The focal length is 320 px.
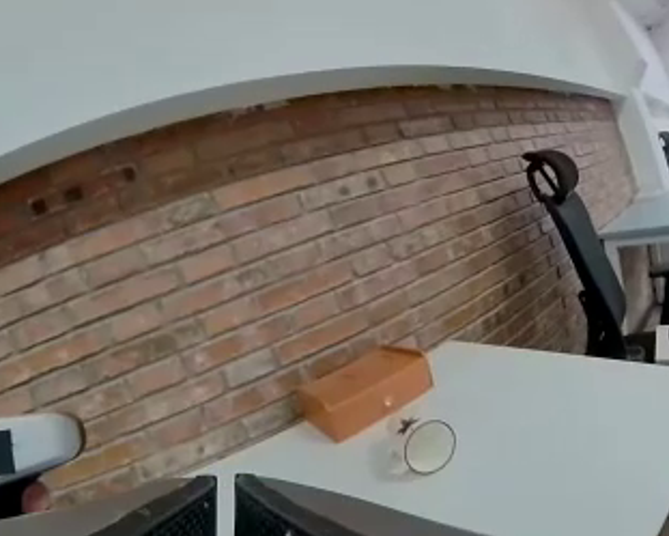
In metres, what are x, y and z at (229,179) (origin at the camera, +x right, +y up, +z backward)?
(-0.212, 0.192, -0.662)

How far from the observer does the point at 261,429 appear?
0.63m

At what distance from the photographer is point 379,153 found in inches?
34.18

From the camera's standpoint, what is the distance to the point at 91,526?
0.05 metres

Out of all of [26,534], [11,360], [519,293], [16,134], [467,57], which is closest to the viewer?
[26,534]

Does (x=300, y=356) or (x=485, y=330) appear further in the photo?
(x=485, y=330)

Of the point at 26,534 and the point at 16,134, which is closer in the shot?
the point at 26,534

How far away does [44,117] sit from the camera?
37.3 centimetres

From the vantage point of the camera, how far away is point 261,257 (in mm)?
674

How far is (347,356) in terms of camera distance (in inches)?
29.38

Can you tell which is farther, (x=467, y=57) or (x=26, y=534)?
(x=467, y=57)

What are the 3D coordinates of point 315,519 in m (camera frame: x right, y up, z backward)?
(-0.001, -0.063, -0.070)

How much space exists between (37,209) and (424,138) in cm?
99.1

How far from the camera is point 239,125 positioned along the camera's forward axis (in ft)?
2.27

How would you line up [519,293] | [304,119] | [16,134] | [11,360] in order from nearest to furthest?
[16,134] < [11,360] < [304,119] < [519,293]

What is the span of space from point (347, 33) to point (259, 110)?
0.27 m

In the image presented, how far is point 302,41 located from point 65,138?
1.647ft

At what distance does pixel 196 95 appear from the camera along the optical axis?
527 millimetres

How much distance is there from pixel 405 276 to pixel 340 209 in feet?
0.77

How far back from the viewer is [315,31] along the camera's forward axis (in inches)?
25.82

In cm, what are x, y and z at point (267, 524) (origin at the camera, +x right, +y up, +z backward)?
(-1.3, -6.9, -7.1)

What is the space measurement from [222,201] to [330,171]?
0.27 m

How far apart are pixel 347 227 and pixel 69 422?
2.366 feet
